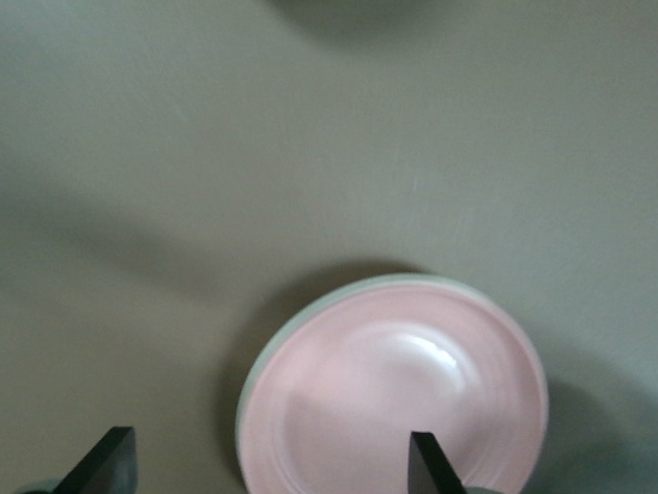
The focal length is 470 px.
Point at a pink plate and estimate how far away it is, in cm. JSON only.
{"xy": [392, 356], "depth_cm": 29.7}
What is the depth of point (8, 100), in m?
0.237
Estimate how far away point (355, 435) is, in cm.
30.6
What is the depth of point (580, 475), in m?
0.367
